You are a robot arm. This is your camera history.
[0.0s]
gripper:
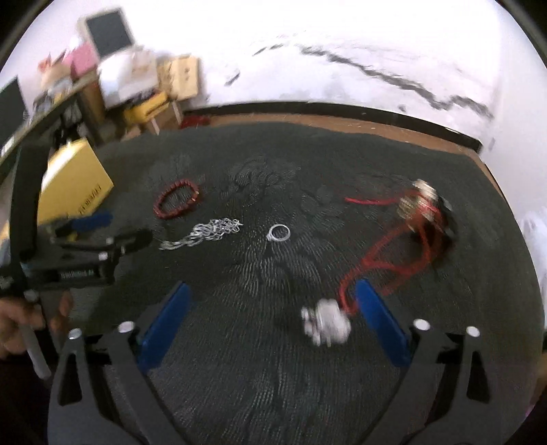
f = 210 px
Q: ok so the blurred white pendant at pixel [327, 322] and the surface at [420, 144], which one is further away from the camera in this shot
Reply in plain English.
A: Of the pair the blurred white pendant at pixel [327, 322] and the surface at [420, 144], the one farther out is the surface at [420, 144].
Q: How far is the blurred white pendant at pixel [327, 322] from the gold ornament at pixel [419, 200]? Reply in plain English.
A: A string stretched from the blurred white pendant at pixel [327, 322] to the gold ornament at pixel [419, 200] would measure 13.5 cm.
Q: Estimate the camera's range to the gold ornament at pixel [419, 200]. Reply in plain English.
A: From where the picture was taken, the gold ornament at pixel [419, 200] is about 15.9 cm away.
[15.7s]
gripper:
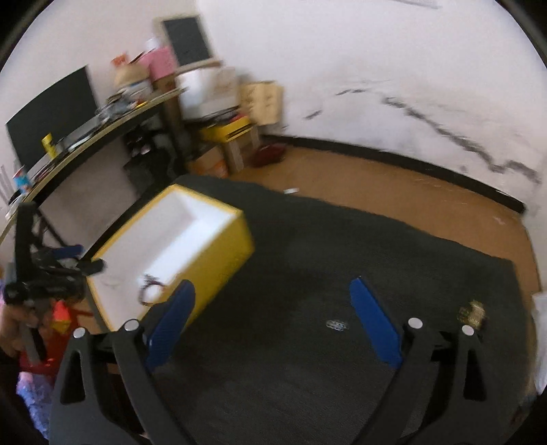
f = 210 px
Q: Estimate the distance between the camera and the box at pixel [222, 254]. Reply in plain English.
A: In camera coordinates, the box at pixel [222, 254] has a depth of 35.8 cm.
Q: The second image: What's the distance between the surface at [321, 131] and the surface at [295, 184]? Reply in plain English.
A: A string stretched from the surface at [321, 131] to the surface at [295, 184] would measure 54.6 cm.
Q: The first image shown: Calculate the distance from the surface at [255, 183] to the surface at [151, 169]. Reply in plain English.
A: In the real scene, the surface at [255, 183] and the surface at [151, 169] are separated by 21.0 cm, point to point.
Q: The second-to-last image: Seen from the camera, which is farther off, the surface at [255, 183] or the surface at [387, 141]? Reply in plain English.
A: Of the surface at [255, 183] and the surface at [387, 141], the one sitting further away is the surface at [387, 141].
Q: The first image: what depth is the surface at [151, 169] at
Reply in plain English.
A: The range from the camera to the surface at [151, 169] is 31.6 cm.
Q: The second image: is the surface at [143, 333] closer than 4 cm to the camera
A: No
